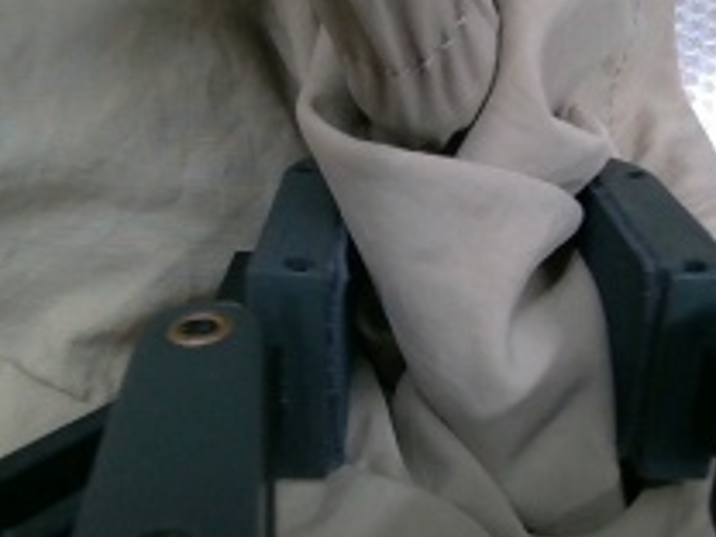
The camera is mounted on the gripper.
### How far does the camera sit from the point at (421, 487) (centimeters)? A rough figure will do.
9 centimeters

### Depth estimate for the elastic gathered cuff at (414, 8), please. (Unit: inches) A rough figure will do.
3 inches

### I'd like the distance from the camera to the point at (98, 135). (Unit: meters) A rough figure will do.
0.11 meters

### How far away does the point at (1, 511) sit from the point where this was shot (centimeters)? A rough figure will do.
7 centimeters

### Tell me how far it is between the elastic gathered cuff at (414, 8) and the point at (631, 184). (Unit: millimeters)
37 millimeters

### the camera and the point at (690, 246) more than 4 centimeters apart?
yes

